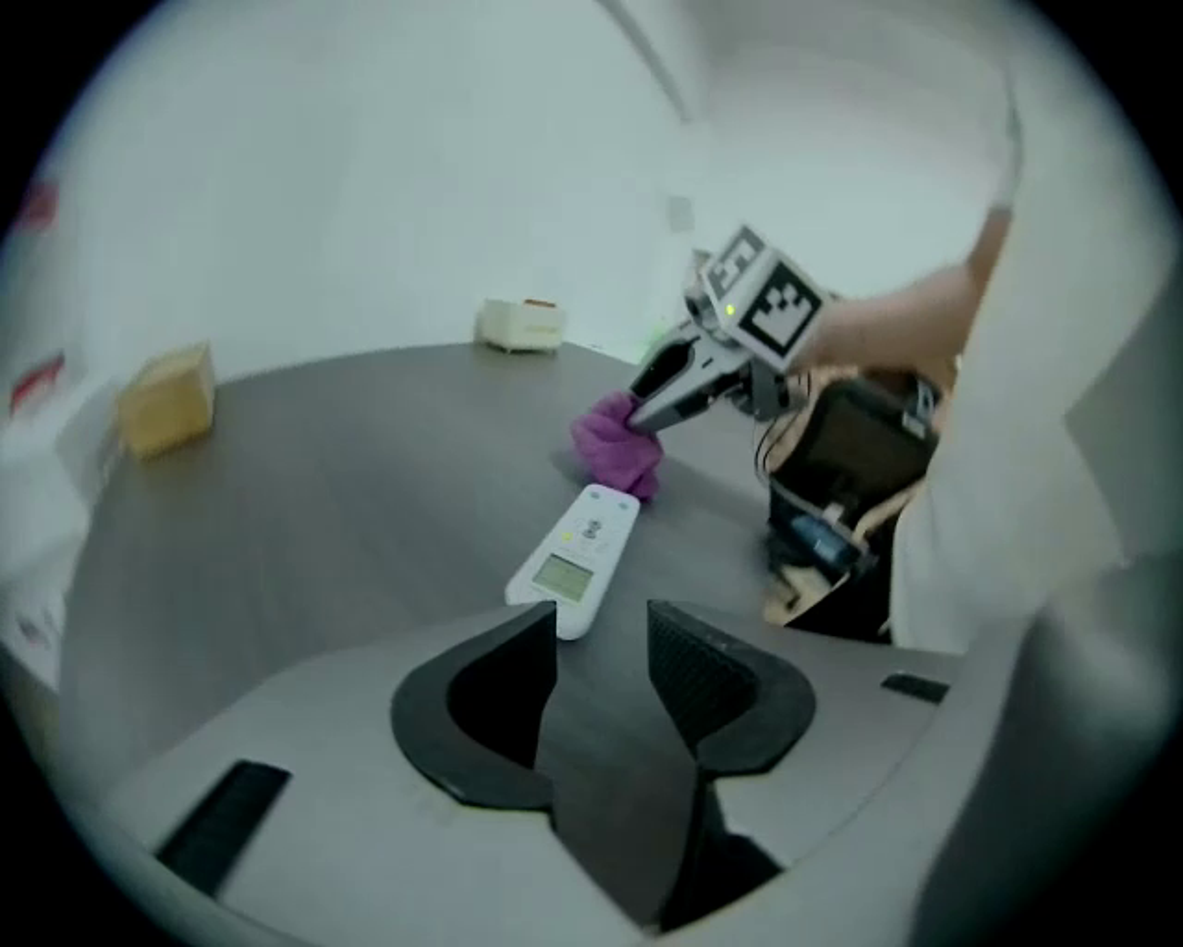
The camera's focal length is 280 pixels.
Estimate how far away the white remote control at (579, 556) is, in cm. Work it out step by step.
Actual size ≈ 5.1 cm
Edge pixels: (547, 534), (611, 578)
Size in pixels = √((611 − 547)² + (578 − 534)²) = 78 px
Depth = focal length × actual size ÷ size in pixels = 280 × 5.1 ÷ 78 = 18.3 cm
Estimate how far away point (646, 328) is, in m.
1.524
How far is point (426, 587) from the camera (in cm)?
14.3
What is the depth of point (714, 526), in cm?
27.2
